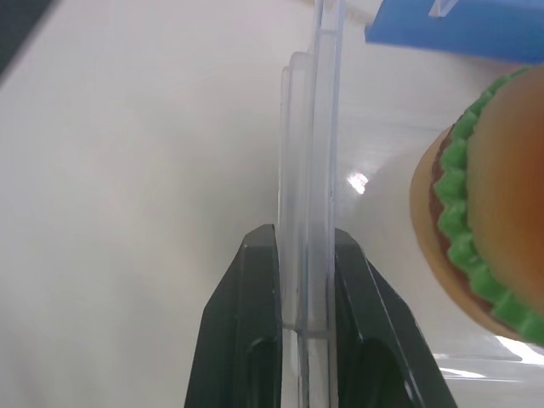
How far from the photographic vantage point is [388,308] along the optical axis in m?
0.07

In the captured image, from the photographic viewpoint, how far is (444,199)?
0.326 feet

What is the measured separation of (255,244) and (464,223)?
0.06 m

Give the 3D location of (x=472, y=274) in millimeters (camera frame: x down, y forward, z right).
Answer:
(19, 90, 55)

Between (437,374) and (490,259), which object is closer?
(437,374)

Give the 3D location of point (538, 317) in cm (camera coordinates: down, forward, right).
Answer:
(2.6, 7.8, 6.3)

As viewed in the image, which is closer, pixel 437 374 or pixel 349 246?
pixel 437 374

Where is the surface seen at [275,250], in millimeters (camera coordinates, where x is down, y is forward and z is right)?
(11, 82, 1)

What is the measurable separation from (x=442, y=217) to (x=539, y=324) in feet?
0.11

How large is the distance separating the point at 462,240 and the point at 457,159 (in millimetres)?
26

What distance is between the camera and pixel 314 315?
0.07 m

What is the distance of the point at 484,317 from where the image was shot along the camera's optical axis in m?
0.10

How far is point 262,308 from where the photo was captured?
0.07m

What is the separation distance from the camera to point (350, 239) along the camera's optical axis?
83mm

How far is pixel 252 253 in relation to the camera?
7.9cm

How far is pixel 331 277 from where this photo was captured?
7.2cm

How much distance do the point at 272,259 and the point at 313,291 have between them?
0.47 inches

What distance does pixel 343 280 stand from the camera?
6.9 centimetres
